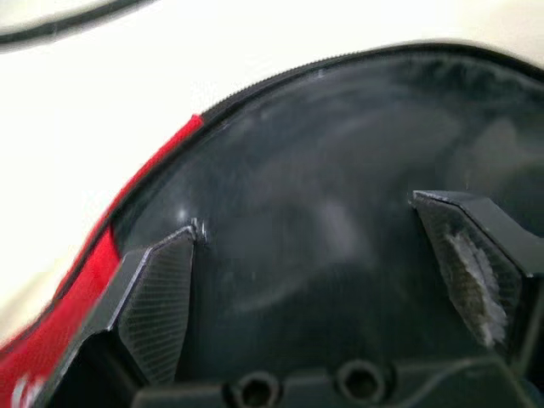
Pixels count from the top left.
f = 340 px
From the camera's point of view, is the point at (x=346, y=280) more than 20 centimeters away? no
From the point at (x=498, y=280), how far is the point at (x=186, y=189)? approx. 8.6 centimeters
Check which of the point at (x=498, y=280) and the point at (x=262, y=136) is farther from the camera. the point at (x=262, y=136)
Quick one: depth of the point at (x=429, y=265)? approx. 8.8 centimeters
